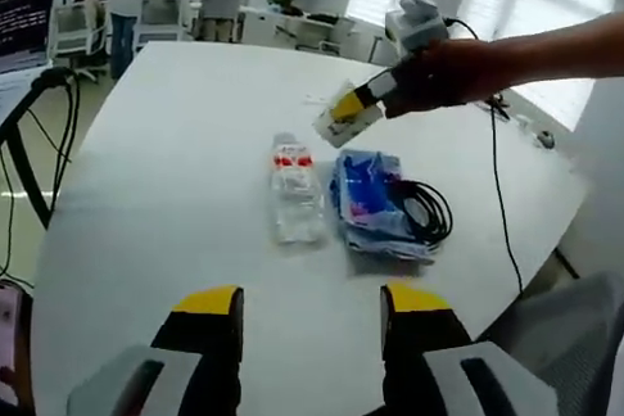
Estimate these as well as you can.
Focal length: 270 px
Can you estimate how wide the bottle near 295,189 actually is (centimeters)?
5.9 cm
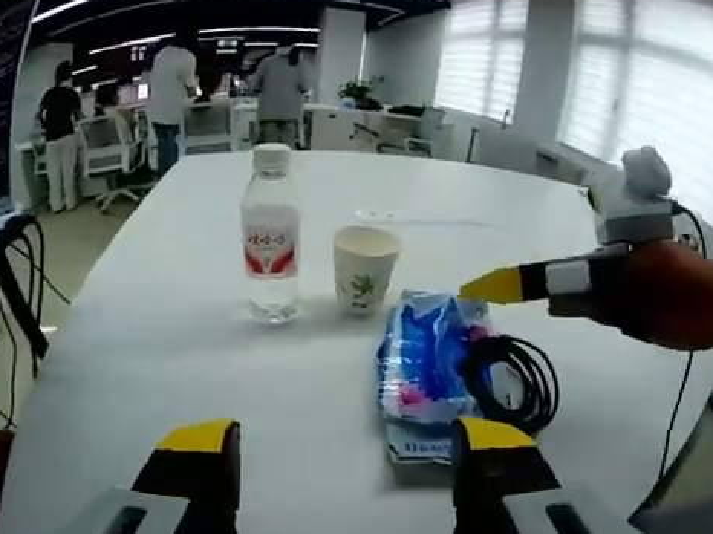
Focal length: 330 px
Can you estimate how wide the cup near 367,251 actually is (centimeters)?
5.6 cm
